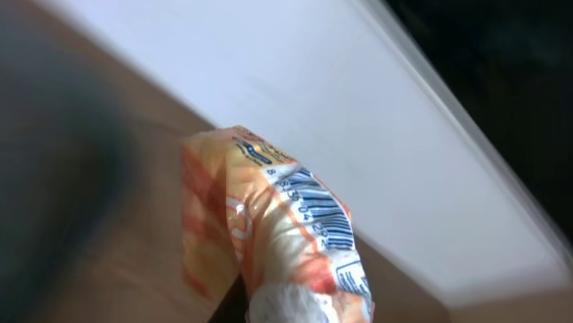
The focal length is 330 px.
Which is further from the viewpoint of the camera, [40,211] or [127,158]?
[127,158]

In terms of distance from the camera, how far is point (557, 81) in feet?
1.92

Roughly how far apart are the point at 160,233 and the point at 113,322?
13.3 centimetres

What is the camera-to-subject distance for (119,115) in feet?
1.75

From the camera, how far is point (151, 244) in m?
0.48

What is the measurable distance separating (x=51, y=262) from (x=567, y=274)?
1.17 metres

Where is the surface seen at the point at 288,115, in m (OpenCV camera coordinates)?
(0.004, -0.088, 0.636)

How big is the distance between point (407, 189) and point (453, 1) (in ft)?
1.26

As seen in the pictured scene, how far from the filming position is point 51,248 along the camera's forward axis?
0.39 metres

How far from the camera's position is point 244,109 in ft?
2.10

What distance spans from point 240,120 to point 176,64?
15.7 cm

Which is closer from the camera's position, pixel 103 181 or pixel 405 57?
pixel 103 181

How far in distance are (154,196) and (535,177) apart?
812 millimetres

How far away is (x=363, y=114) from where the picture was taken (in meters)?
0.61

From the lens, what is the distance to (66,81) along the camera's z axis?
1.628 feet

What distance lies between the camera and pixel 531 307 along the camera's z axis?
0.91 m

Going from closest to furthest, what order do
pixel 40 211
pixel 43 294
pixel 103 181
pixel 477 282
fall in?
1. pixel 43 294
2. pixel 40 211
3. pixel 103 181
4. pixel 477 282

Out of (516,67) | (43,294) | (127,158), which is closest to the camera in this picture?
(43,294)

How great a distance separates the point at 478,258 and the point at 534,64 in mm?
568

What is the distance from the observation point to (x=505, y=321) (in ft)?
3.09

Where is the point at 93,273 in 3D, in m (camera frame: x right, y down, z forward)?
(-0.244, 0.142, 0.409)

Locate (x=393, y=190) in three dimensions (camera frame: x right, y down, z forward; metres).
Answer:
(0.243, 0.065, 0.753)

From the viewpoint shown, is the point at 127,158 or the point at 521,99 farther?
the point at 521,99
